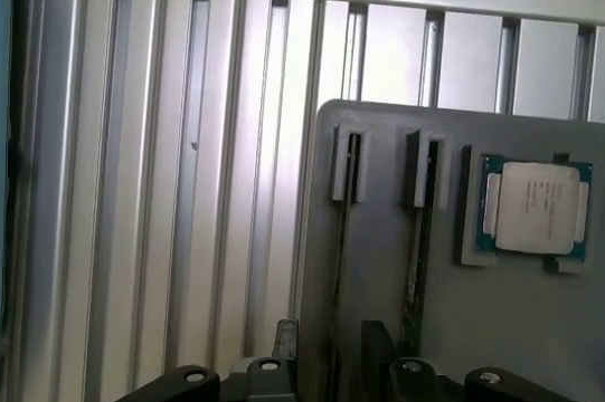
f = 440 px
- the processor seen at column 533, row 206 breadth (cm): 5.2
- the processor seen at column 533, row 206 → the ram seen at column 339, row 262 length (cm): 9.6
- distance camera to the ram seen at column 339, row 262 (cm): 21.7
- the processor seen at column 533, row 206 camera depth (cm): 20.6
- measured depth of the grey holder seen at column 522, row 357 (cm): 22.0
